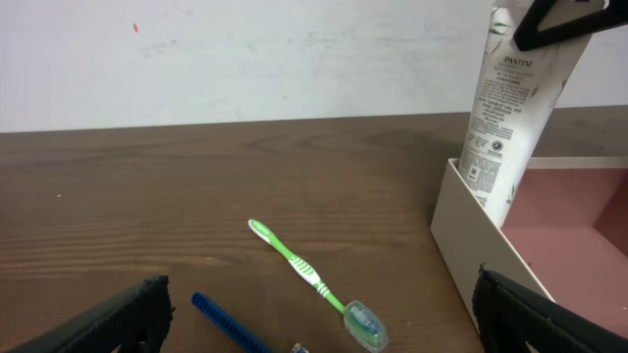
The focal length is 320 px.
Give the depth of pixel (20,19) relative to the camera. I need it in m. Its depth is about 0.466 m.
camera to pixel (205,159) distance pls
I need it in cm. Its depth is about 48.2 cm.
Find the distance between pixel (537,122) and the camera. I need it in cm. Approximately 23.0 cm.
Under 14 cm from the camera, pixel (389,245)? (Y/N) N
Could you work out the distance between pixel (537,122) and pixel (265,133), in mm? Estimated: 413 mm.
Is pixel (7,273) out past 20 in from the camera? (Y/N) N
